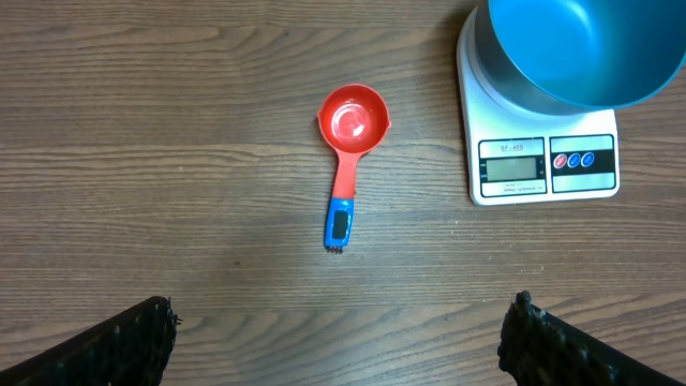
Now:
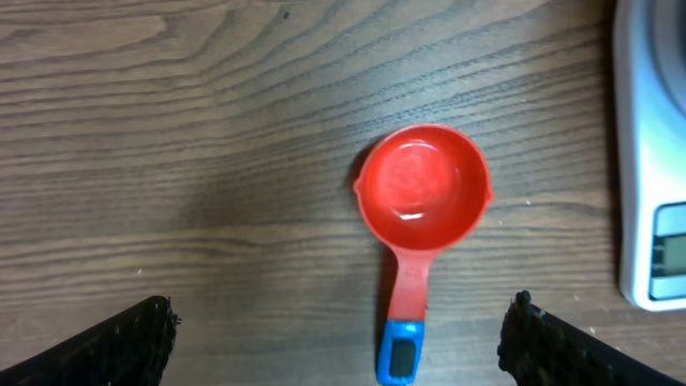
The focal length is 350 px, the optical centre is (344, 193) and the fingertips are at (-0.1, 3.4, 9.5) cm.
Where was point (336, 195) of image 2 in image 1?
[307, 130]
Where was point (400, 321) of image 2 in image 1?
[339, 198]
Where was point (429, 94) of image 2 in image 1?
[362, 81]
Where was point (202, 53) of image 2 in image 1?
[237, 48]
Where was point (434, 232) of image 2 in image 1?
[360, 144]
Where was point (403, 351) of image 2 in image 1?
[341, 219]
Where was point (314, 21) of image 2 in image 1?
[301, 39]
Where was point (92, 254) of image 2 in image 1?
[152, 155]
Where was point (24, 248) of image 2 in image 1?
[109, 148]
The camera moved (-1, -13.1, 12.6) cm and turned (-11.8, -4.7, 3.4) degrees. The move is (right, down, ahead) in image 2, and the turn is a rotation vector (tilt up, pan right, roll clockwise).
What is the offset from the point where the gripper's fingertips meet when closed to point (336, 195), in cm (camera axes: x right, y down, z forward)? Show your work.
In image 1: (307, 130)
Lens distortion: small
With the camera's turn undone = (307, 130) rotated by (11.8, 4.7, -3.4) degrees = (328, 54)
Shift in y = 54 - 195 = -141 px
Pixels from centre = 54 - 193 = -139 px
Depth = (focal length × move down - pixels from centre × move ahead) / shift = (350 × (-13.1) - (-139) × 12.6) / (-141) = (-4585 - (-1751.4)) / (-141) = -2833.6 / (-141) = 20.1 cm
Right of the camera = (x - centre x) × depth / focal length = (336 - 344) × 20.1 / 350 = -0.5 cm
Down from the camera = (y - centre y) × depth / focal length = (195 - 193) × 20.1 / 350 = 0.1 cm
From the fingertips = (right, down, depth) - fingertips = (-0.5, 0.1, 20.1) - (-0.1, 3.4, 9.5) = (-0.4, -3.3, 10.6) cm
Would closing now pinch that exact spot? no
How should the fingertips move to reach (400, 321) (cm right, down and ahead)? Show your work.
In image 1: (339, 198)
Lens distortion: small
With the camera's turn undone = (339, 198) rotated by (11.8, 4.7, -3.4) degrees = (366, 124)
Shift in y = 124 - 321 = -197 px
Pixels from centre = 124 - 193 = -69 px
Depth = (focal length × move down - pixels from centre × move ahead) / shift = (350 × (-13.1) - (-69) × 12.6) / (-197) = (-4585 - (-869.4)) / (-197) = -3715.6 / (-197) = 18.9 cm
Right of the camera = (x - centre x) × depth / focal length = (400 - 344) × 18.9 / 350 = 3.0 cm
Down from the camera = (y - centre y) × depth / focal length = (321 - 193) × 18.9 / 350 = 6.9 cm
From the fingertips = (right, down, depth) - fingertips = (3.0, 6.9, 18.9) - (-0.1, 3.4, 9.5) = (3.1, 3.5, 9.4) cm
Would closing now pinch that exact spot? no
